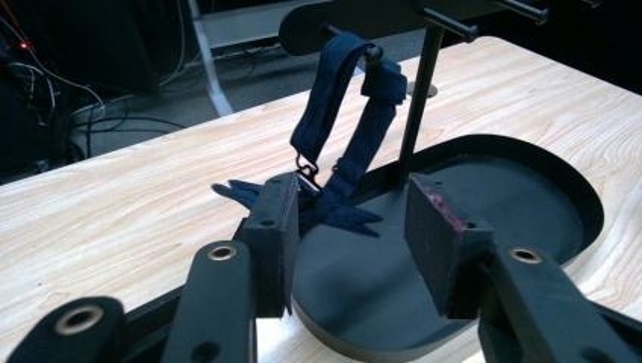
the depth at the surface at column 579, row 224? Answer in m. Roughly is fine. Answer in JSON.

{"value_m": 0.31}

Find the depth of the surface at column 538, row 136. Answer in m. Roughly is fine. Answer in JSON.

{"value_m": 0.40}

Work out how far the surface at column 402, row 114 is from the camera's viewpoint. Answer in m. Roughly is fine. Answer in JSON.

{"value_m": 0.44}

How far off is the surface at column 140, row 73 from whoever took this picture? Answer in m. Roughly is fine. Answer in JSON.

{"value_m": 1.36}

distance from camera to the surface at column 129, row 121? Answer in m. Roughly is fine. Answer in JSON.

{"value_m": 1.53}

